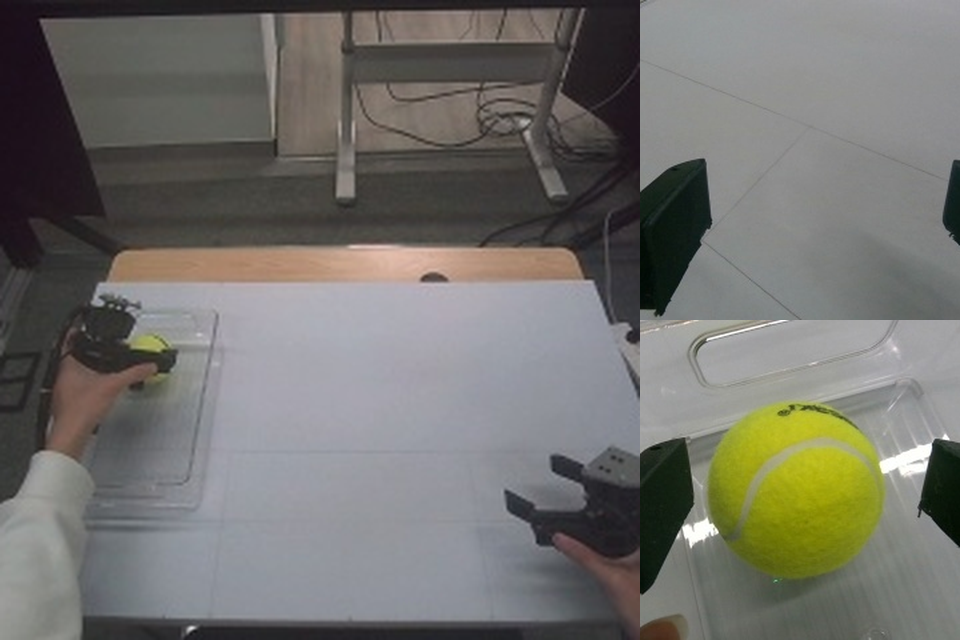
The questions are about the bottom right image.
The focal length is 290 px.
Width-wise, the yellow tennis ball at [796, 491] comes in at 6 cm.
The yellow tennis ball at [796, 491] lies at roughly 8 cm from the camera.
